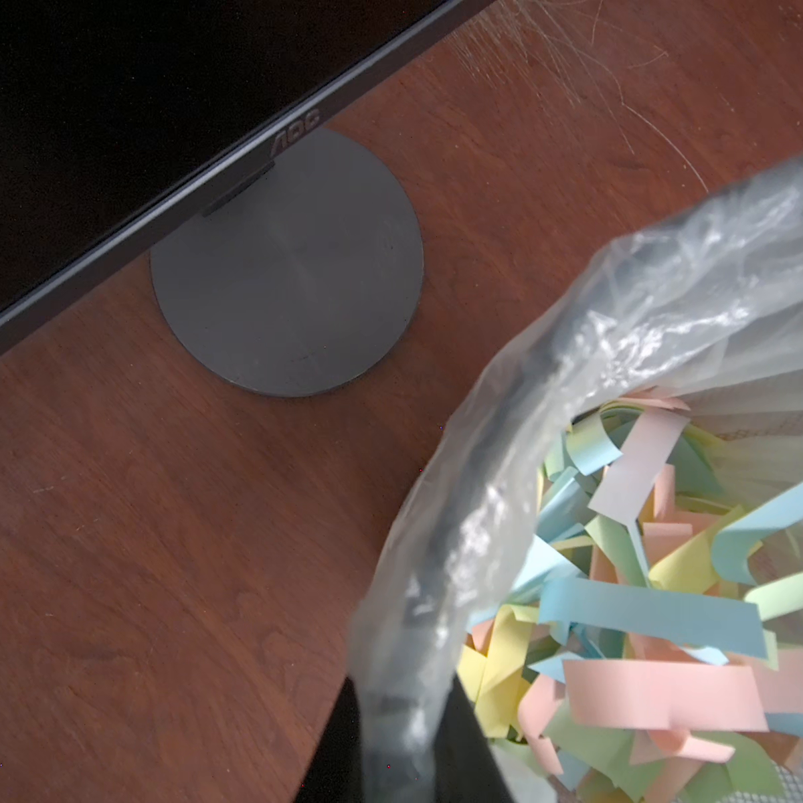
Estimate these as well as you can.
- Let me know the length of the pink sticky note near (648, 695). I need it in mm.
- around 67 millimeters
